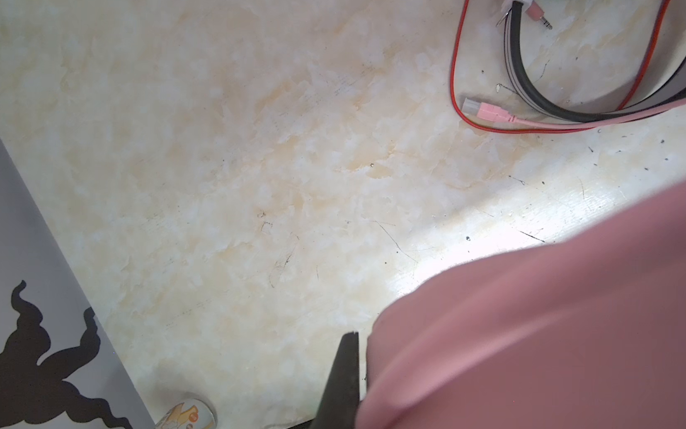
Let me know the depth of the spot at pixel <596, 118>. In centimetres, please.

Estimated at 21.3 cm.

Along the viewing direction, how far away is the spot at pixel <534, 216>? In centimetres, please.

Roughly 26.9 cm from the viewpoint.

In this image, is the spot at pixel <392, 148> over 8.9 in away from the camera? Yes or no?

yes

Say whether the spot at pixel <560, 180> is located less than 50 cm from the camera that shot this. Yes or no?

yes

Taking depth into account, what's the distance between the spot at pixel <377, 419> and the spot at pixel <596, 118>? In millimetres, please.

They're about 280 mm apart.

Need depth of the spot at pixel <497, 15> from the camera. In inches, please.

It's about 9.5 in away.

